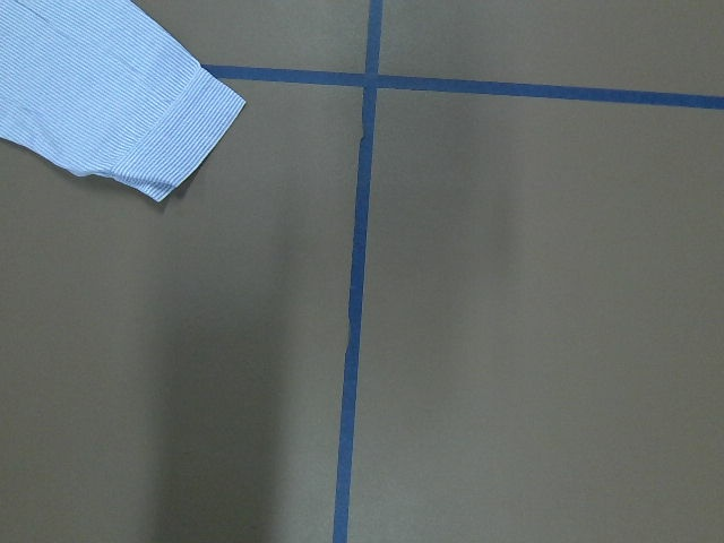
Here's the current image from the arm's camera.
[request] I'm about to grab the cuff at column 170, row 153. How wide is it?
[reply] Roughly 4.3 centimetres.
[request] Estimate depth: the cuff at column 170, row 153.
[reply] Roughly 38.6 centimetres from the viewpoint.
